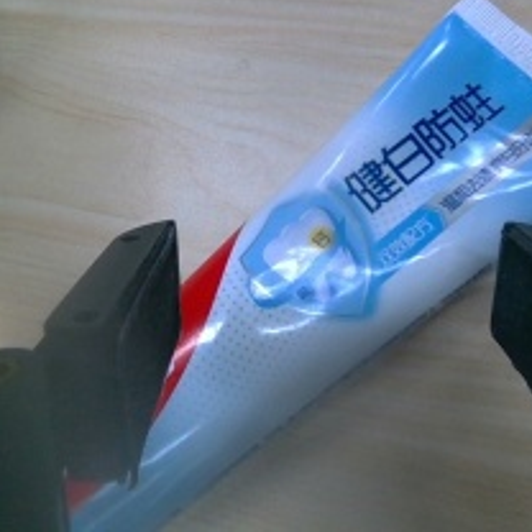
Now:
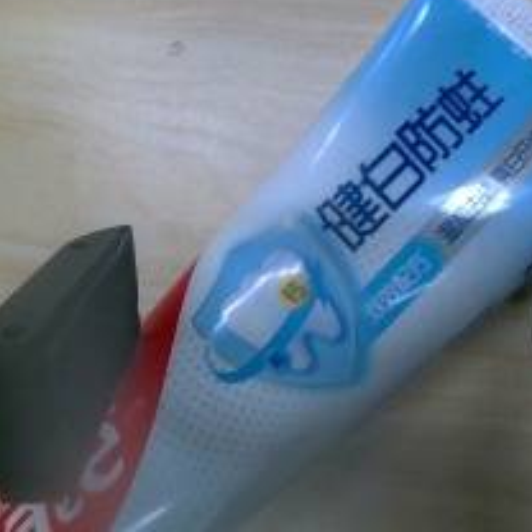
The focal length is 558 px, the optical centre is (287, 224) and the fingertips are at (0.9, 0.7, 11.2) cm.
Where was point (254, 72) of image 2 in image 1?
[304, 85]
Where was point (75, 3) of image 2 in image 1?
[167, 28]
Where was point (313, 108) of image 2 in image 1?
[349, 114]
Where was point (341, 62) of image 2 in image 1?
[375, 80]
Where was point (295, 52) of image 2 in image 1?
[338, 70]
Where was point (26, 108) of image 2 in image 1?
[119, 107]
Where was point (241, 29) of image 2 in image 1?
[296, 51]
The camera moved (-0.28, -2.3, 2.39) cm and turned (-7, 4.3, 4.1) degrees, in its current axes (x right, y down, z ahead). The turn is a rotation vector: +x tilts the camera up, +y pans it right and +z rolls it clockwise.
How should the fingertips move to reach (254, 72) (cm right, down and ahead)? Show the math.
Match in image 1: (304, 85)
Lens distortion: small
Corrected for the turn = (304, 85) rotated by (7, -4.3, -4.1) degrees = (249, 10)
Disparity in y = 10 − 72 = -62 px
Pixels from centre = 10 − 224 = -214 px
Depth = (focal length × move down − pixels from centre × move ahead) / disparity = (558 × (-2.3) − (-214) × 2.39) / (-62) = (-1283.4 − (-511.46)) / (-62) = -771.94 / (-62) = 12.5 cm
Right of the camera = (x − centre x) × depth / focal length = (254 − 287) × 12.5 / 558 = -0.7 cm
Down from the camera = (y − centre y) × depth / focal length = (72 − 224) × 12.5 / 558 = -3.4 cm
From the fingertips = (right, down, depth) − fingertips = (-0.7, -3.4, 12.5) − (0.9, 0.7, 11.2) = (-1.6, -4.1, 1.3) cm
Between the fingers? no
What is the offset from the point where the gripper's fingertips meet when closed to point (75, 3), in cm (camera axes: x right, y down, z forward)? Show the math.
Match in image 1: (167, 28)
Lens distortion: small
Corrected for the turn = (167, 28) rotated by (7, -4.3, -4.1) degrees = (97, -46)
Disparity in y = -46 − 3 = -49 px
Pixels from centre = -46 − 224 = -270 px
Depth = (focal length × move down − pixels from centre × move ahead) / disparity = (558 × (-2.3) − (-270) × 2.39) / (-49) = (-1283.4 − (-645.3)) / (-49) = -638.1 / (-49) = 13.0 cm
Right of the camera = (x − centre x) × depth / focal length = (75 − 287) × 13.0 / 558 = -4.9 cm
Down from the camera = (y − centre y) × depth / focal length = (3 − 224) × 13.0 / 558 = -5.1 cm
From the fingertips = (right, down, depth) − fingertips = (-4.9, -5.1, 13.0) − (0.9, 0.7, 11.2) = (-5.8, -5.8, 1.8) cm
Between the fingers? no
